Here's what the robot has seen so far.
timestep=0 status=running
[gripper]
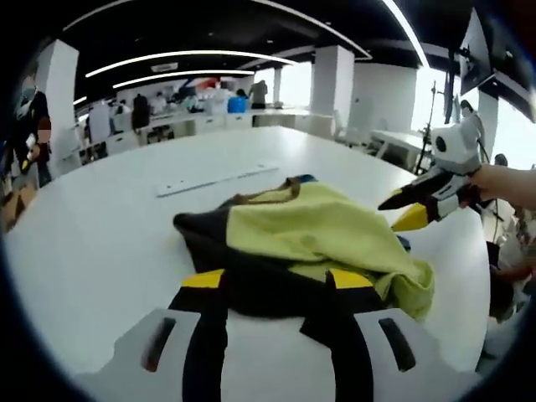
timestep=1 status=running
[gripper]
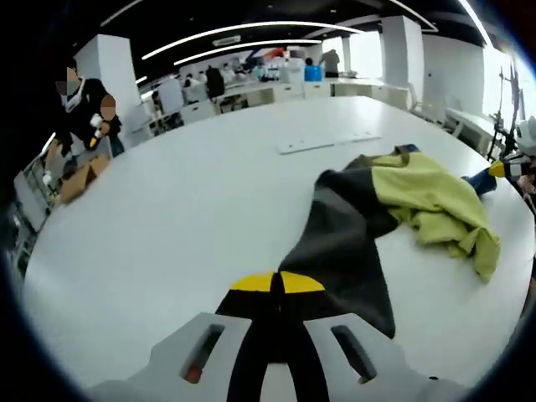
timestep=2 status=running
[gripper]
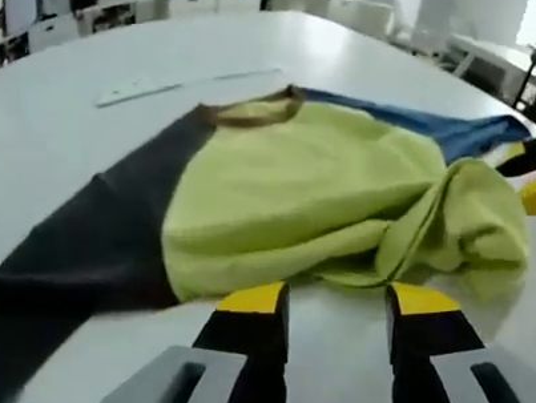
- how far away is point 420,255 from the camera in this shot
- 16.2 centimeters
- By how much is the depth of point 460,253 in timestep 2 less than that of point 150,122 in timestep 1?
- 148.4 centimeters
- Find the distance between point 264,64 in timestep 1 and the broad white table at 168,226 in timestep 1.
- 595.6 centimeters
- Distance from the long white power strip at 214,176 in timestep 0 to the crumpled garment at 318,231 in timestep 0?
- 27.9 centimeters
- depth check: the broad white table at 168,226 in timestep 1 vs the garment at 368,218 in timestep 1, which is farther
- The broad white table
